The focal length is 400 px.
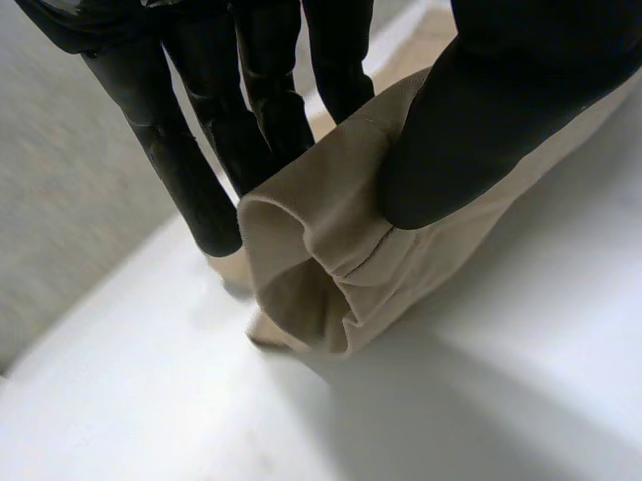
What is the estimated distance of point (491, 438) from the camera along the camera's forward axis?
168mm

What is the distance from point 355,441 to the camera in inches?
7.83

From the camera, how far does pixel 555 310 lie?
0.194 m

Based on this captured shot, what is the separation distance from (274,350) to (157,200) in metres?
0.529

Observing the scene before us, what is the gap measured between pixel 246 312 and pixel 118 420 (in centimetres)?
13.8

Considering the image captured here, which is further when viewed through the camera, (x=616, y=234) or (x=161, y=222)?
(x=161, y=222)

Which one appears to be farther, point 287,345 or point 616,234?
point 287,345

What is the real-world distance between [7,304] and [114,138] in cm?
32.1

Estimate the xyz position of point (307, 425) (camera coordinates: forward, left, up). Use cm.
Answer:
(22.0, 0.8, -10.2)

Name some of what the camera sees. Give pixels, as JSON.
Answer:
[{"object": "rolled tan hem", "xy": [321, 260]}]

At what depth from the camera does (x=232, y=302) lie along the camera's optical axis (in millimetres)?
359

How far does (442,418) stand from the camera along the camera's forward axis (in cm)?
18.6

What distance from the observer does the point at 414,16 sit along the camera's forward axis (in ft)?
2.554

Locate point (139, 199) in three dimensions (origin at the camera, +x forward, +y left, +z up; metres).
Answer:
(0.697, 0.323, 0.078)

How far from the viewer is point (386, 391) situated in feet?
0.695

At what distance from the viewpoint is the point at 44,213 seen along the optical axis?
63.2cm

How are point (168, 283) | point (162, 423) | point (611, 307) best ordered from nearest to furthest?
1. point (611, 307)
2. point (162, 423)
3. point (168, 283)

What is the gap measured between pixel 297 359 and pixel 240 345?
0.064 metres
